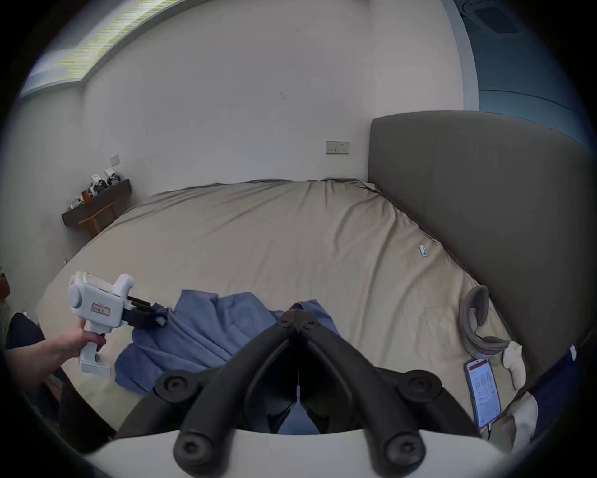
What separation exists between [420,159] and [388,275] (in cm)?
55.9

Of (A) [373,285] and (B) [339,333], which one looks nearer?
(B) [339,333]

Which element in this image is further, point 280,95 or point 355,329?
point 280,95

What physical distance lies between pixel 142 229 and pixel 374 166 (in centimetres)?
150.7

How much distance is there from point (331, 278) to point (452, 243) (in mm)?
465

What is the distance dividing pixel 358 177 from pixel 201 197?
118.6cm

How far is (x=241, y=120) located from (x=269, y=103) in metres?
0.233

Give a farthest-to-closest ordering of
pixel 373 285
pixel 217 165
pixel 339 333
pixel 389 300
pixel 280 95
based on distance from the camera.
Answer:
pixel 217 165 > pixel 280 95 > pixel 373 285 > pixel 389 300 > pixel 339 333

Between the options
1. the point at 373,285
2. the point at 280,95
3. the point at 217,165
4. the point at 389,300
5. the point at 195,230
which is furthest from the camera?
the point at 217,165

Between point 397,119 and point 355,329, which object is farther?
point 397,119

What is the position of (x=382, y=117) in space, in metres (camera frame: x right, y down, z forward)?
(0.543, -0.781, 0.877)

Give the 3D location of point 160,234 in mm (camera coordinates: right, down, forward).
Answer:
(-635, -23, 657)

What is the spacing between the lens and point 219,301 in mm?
371

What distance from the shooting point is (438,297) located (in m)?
0.344

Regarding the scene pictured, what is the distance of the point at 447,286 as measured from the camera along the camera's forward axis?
369mm

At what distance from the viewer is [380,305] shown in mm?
354

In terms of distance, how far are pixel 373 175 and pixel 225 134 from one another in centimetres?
113.0

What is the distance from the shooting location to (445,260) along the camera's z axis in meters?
0.461

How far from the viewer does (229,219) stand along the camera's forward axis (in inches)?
29.42

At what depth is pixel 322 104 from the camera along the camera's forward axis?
1012 millimetres

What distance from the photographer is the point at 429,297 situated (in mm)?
350

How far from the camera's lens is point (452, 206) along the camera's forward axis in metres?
0.457

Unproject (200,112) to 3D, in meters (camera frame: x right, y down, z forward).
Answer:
(-0.750, -0.965, 0.984)
